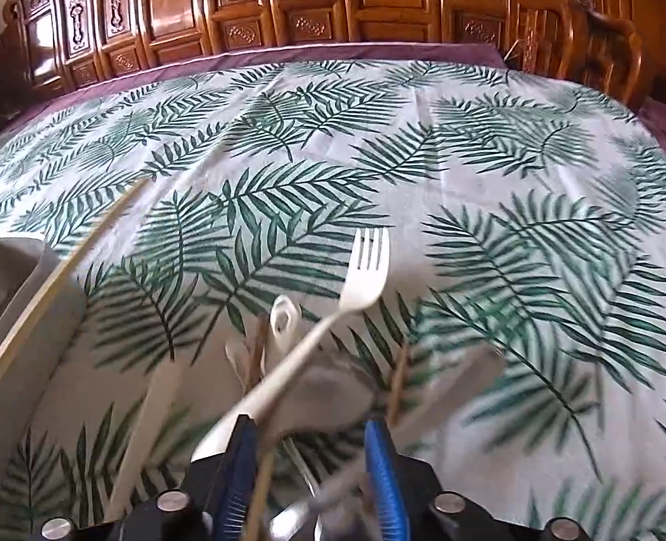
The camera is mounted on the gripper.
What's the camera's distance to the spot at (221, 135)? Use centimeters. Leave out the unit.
35.9
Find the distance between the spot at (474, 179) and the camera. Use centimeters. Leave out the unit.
27.7
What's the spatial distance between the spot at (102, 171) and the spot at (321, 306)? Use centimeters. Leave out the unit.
30.7
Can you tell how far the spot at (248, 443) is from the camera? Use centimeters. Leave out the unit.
10.3
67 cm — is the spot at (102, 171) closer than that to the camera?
Yep.
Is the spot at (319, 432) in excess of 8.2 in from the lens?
Nope.
